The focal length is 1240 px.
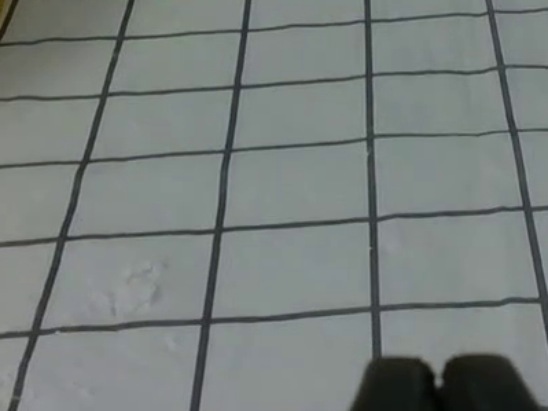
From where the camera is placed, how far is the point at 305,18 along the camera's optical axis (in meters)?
0.477

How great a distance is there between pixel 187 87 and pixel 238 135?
0.125 feet

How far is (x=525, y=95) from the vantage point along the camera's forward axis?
0.421 meters

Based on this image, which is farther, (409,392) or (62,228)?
(62,228)

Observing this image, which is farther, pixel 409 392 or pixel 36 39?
pixel 36 39

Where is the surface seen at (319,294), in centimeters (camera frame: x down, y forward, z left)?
(2.5, 35.3, -1.3)

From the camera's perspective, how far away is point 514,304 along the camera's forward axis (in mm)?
341

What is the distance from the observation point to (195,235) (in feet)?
1.249

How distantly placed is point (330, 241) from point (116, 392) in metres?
0.078

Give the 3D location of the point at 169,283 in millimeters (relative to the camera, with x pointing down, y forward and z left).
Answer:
(22, 365, 30)

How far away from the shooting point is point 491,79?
431mm

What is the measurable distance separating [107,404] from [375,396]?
23.2 cm

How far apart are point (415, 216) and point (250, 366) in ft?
0.246

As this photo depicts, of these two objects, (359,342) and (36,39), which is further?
(36,39)

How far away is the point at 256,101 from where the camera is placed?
436 millimetres

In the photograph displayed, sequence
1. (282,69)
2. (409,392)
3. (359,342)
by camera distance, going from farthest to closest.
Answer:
(282,69) → (359,342) → (409,392)

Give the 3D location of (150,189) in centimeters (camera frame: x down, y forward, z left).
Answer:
(-0.5, 40.1, 3.9)

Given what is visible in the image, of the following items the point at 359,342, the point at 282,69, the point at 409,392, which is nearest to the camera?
the point at 409,392

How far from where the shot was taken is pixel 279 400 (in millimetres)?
324

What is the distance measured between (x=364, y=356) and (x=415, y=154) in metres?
0.091

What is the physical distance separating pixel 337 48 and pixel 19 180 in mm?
124

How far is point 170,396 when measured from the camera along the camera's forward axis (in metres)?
0.330

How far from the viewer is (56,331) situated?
0.354m
